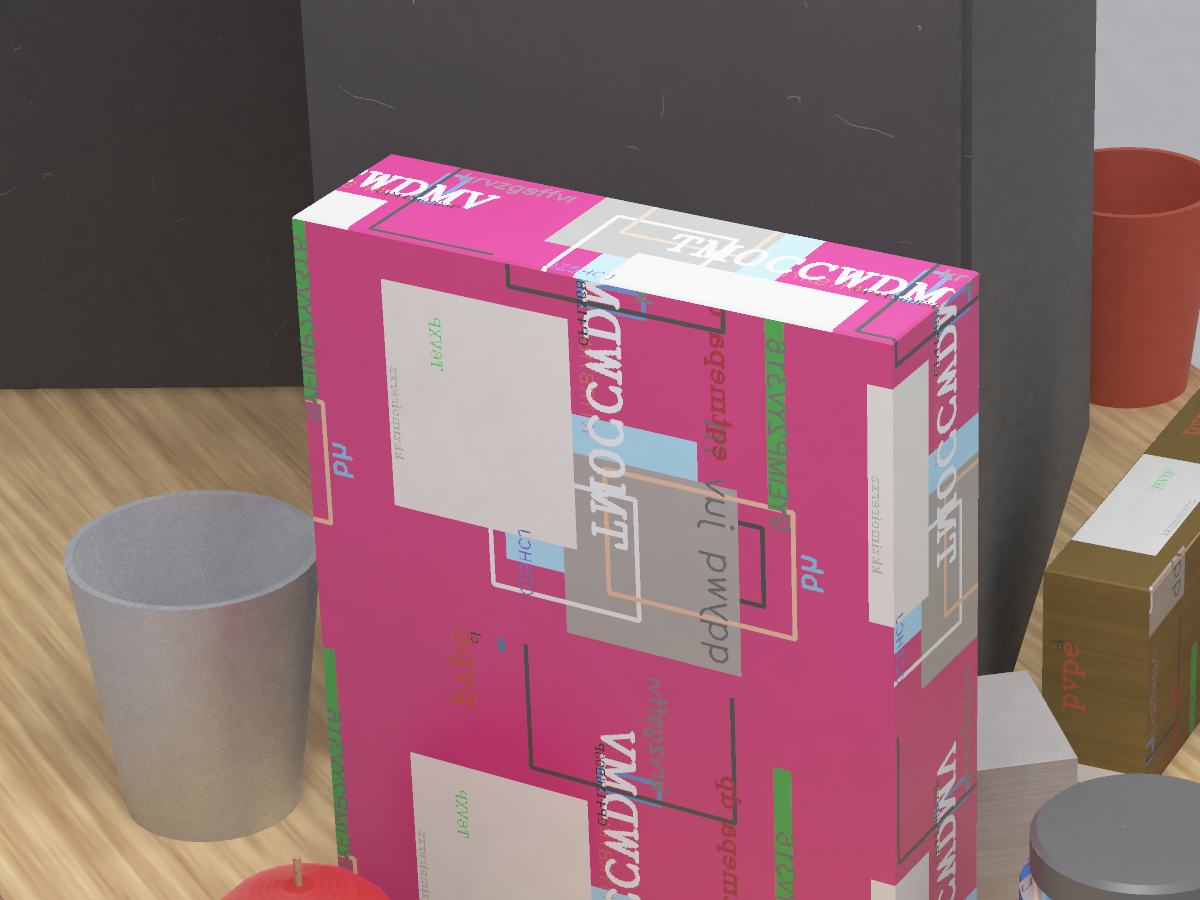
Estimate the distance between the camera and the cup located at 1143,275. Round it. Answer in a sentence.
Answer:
Measured from the camera, the cup located at 1143,275 is 6 feet away.
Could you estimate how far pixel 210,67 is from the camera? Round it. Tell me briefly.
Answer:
In camera coordinates, pixel 210,67 has a depth of 6 feet.
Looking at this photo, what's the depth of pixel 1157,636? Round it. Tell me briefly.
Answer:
Along the camera's viewing axis, pixel 1157,636 is 5 feet out.
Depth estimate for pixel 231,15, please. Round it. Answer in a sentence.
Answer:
The estimated depth of pixel 231,15 from the camera is 6 feet.
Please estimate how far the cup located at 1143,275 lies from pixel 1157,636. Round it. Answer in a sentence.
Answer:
Taking depth into account, the cup located at 1143,275 and pixel 1157,636 are 1 foot apart.
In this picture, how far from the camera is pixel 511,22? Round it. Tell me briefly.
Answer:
The range from the camera to pixel 511,22 is 5 feet.
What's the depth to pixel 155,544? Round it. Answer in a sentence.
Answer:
Relative to the camera, pixel 155,544 sits at a depth of 5 feet.
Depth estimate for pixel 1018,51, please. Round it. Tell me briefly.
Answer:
The range from the camera to pixel 1018,51 is 5 feet.
